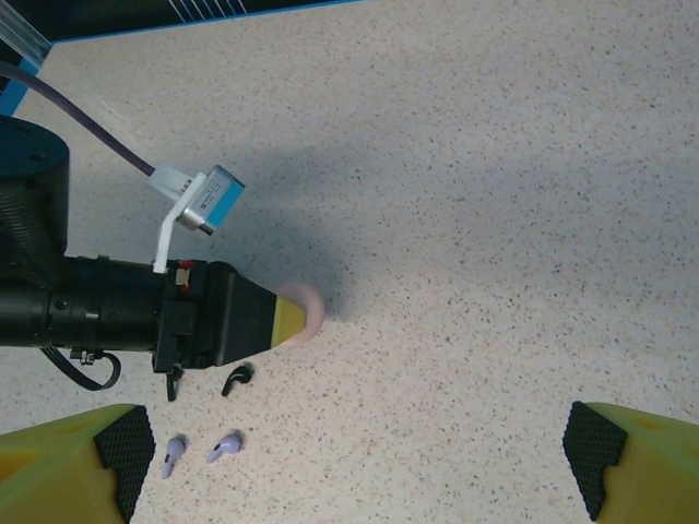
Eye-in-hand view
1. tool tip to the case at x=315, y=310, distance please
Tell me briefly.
Estimated at 0.248 metres.
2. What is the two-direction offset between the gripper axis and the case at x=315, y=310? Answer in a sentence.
You'd move 0.031 metres left and 0.109 metres down.
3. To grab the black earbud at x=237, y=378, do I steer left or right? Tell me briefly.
Left, judging by the image.
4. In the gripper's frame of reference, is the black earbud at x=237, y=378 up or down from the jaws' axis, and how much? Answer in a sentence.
Go 0.180 metres down.
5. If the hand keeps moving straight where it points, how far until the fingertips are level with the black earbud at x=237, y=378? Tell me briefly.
0.222 metres ahead.
